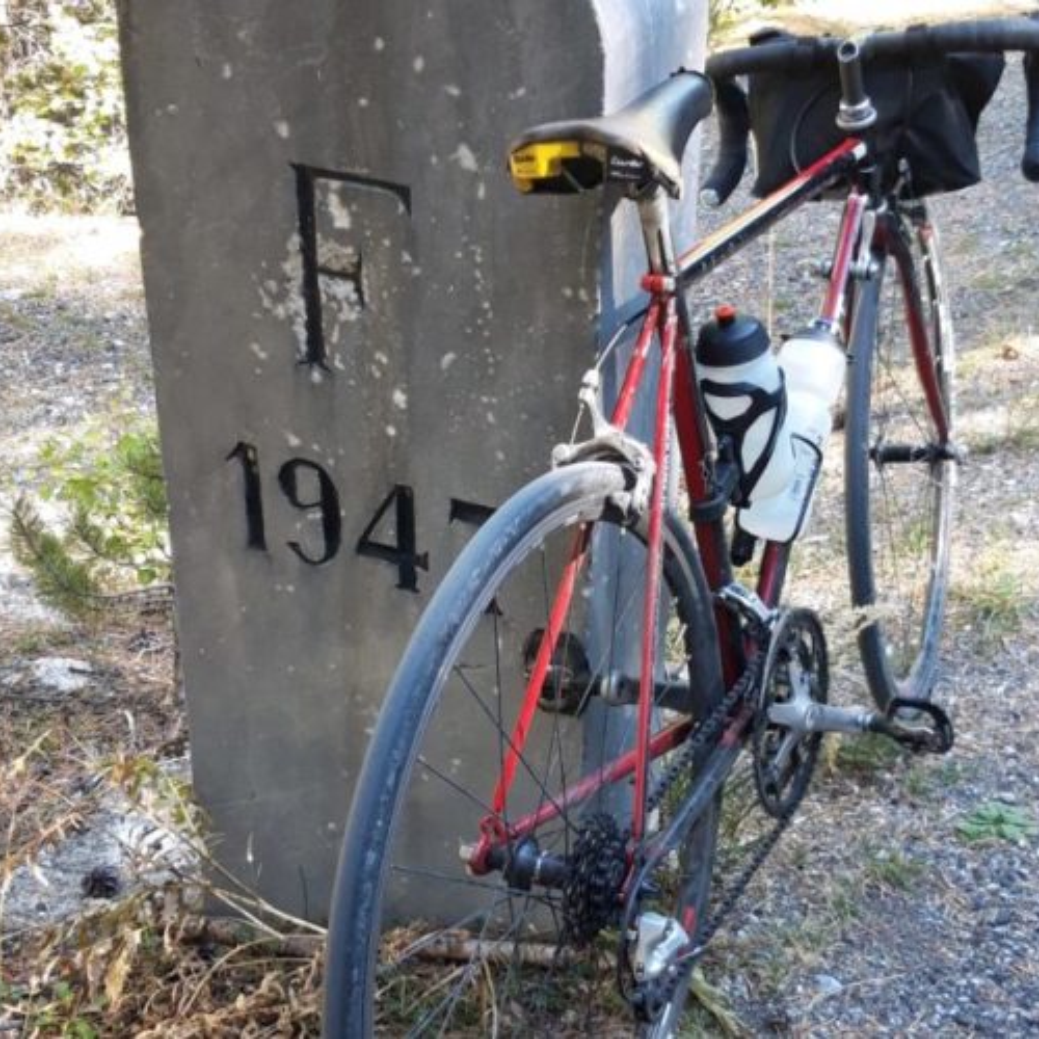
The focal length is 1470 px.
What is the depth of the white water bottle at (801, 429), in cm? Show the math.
Edges: (819, 331), (769, 540)
Physical size: about 38.0 cm
Size in pixels = sqrt((819 - 769)^2 + (540 - 331)^2) = 215 px
Depth = focal length * physical size / size in pixels = 1470 * 38.0 / 215 = 259.8 cm
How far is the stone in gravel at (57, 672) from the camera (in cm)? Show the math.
Edges: (29, 667), (91, 677)
Physical size: about 16.3 cm
Size in pixels = sqrt((91 - 29)^2 + (677 - 667)^2) = 63 px
Depth = focal length * physical size / size in pixels = 1470 * 16.3 / 63 = 380.3 cm
